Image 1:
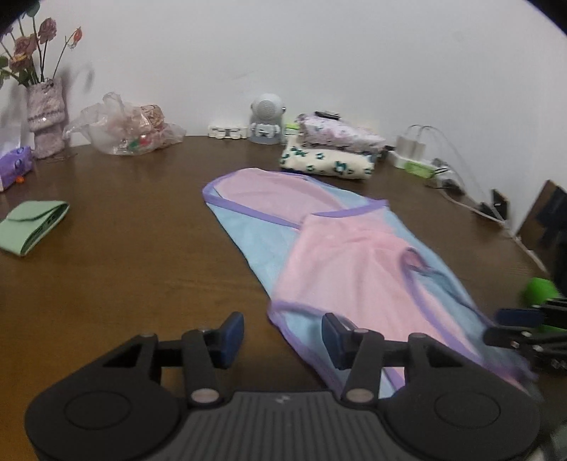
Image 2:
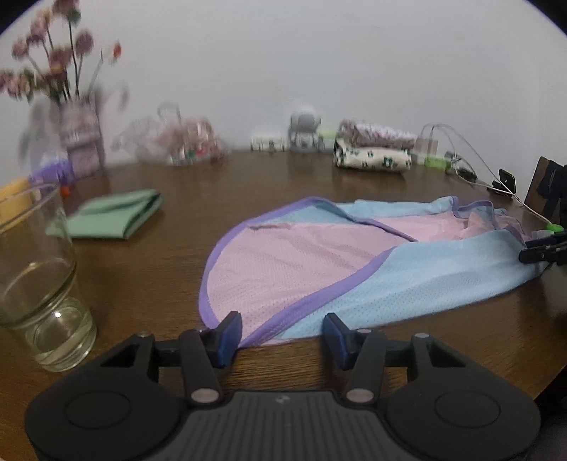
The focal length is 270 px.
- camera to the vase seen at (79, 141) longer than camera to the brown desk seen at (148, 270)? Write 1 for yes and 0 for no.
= 1
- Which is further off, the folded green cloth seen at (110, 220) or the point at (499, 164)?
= point at (499, 164)
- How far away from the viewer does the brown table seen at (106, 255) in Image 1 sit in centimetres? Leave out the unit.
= 23.3
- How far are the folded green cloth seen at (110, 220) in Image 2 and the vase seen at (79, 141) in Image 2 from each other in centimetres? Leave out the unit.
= 51.9
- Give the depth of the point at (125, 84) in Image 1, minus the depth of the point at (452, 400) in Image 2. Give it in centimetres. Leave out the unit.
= 46.3
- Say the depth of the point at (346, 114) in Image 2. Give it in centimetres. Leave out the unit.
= 71.4
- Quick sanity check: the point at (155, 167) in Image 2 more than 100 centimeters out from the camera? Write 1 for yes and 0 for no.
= 0
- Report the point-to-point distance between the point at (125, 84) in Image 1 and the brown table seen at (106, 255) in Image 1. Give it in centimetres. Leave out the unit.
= 60.6
